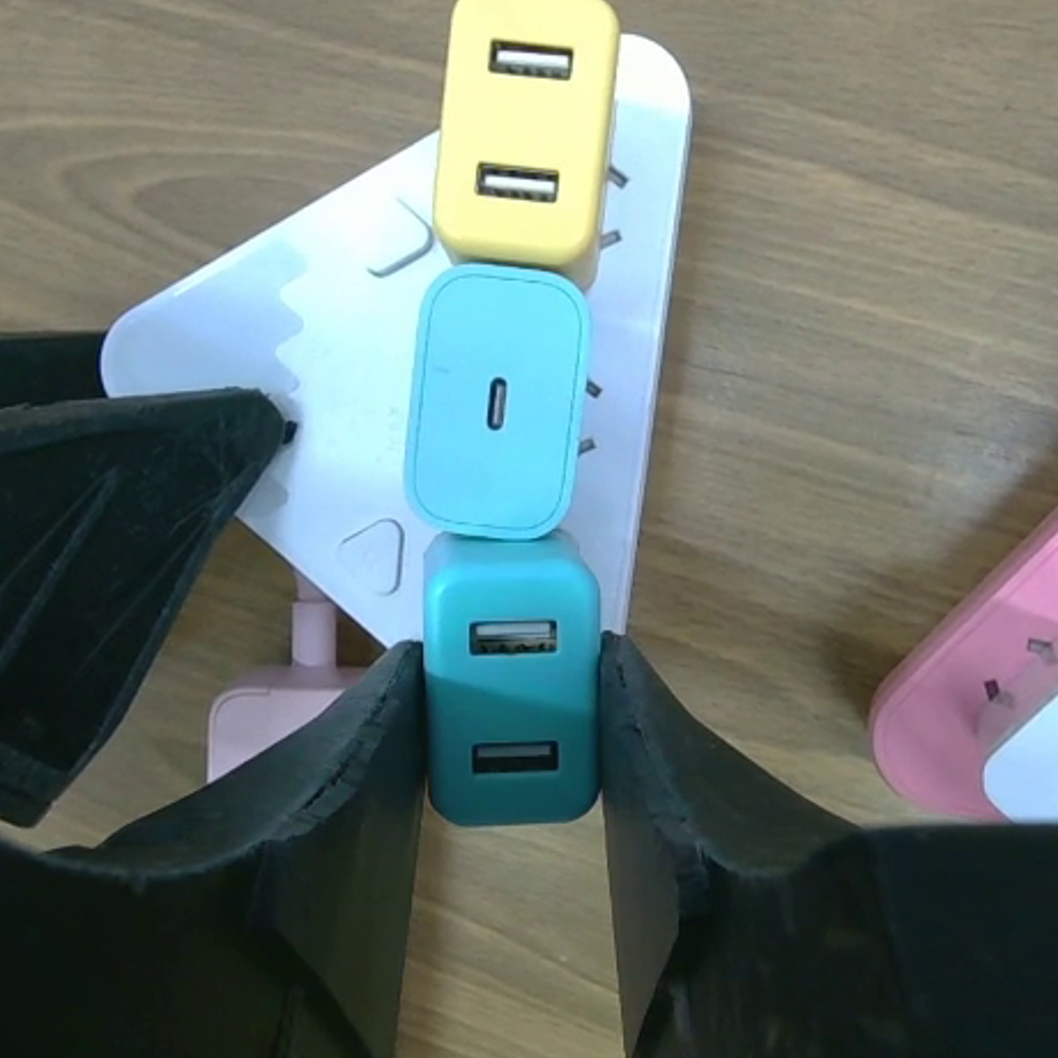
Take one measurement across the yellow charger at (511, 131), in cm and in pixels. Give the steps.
True size ~ 2.5 cm
Opposite edges: (439, 123), (610, 143)
Size in the image = sqrt((610 - 439)**2 + (143 - 123)**2) = 172 px
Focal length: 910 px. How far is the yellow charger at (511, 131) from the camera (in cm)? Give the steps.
Distance from the camera = focal length * true size / size in the image = 910 * 2.5 / 172 = 13.2 cm
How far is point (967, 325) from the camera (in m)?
0.196
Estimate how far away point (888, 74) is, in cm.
19.4
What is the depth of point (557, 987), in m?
0.232
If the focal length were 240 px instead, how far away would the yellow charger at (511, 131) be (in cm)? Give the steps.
Distance from the camera = focal length * true size / size in the image = 240 * 2.5 / 172 = 3.5 cm
